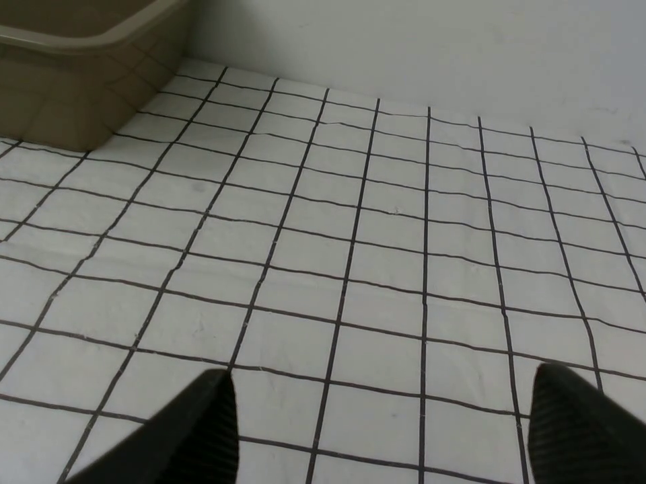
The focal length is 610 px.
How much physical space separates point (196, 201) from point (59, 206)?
0.084 meters

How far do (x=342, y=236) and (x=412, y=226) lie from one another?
0.057 m

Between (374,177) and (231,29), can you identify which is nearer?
(374,177)

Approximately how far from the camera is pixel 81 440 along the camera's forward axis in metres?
0.272

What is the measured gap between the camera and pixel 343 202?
45.4cm

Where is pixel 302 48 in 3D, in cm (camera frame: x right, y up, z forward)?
(-2.0, 18.9, 60.1)

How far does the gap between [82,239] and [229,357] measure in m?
0.129

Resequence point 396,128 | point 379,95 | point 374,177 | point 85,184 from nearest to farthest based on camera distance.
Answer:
point 85,184 → point 374,177 → point 396,128 → point 379,95

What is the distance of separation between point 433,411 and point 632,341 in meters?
0.151

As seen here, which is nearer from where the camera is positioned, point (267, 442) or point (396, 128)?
point (267, 442)

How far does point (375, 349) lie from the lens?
1.100 ft

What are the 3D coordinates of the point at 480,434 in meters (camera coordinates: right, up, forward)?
(0.078, -0.096, 0.298)

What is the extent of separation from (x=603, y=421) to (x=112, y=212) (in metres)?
0.366

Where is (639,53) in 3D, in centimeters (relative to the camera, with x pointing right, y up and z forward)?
(29.0, 17.3, 54.7)

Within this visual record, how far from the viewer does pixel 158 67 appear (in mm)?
527

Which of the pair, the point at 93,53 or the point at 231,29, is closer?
the point at 93,53

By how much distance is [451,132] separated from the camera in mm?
574

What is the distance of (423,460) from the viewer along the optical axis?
282 mm

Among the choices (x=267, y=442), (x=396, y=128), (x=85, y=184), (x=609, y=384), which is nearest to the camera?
(x=267, y=442)

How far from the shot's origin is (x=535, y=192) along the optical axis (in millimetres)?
504

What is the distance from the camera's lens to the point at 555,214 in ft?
1.571

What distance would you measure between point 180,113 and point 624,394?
0.402 meters

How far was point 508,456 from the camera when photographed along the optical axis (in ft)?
0.949
